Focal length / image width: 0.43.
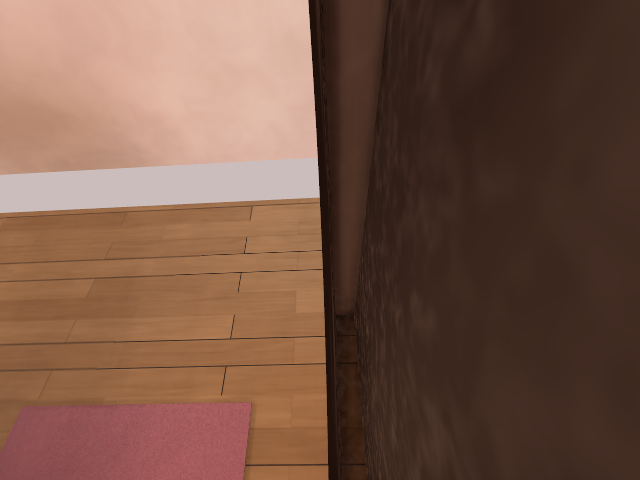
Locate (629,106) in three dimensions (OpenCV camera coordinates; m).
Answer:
(0.102, -0.044, 0.095)

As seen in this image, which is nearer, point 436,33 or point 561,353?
point 561,353

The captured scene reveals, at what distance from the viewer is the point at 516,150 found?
153 mm

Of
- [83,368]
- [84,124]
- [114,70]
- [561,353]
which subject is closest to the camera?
[561,353]

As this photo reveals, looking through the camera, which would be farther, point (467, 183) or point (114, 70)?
point (114, 70)

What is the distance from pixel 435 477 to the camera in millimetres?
308

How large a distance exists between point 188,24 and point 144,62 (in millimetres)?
374

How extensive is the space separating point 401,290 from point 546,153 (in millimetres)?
319

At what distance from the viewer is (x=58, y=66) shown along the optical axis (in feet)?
5.535

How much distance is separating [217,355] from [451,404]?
1428 millimetres

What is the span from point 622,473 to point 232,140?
2301 mm

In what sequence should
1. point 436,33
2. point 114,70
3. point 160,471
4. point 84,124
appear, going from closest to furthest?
1. point 436,33
2. point 160,471
3. point 114,70
4. point 84,124

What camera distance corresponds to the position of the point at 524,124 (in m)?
0.146

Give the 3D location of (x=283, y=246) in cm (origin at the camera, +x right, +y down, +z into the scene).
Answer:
(-22.9, 4.1, 180.7)

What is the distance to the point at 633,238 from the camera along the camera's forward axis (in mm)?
95

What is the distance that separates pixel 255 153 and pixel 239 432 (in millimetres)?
1791

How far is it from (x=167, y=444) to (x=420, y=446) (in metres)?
1.341

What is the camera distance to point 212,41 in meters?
1.589

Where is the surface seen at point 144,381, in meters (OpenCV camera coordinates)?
(-0.857, 0.691, 1.409)

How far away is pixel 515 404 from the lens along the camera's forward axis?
0.535 feet

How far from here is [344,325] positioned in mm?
1505

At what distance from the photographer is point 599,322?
109 millimetres

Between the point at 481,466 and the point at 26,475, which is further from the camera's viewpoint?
the point at 26,475
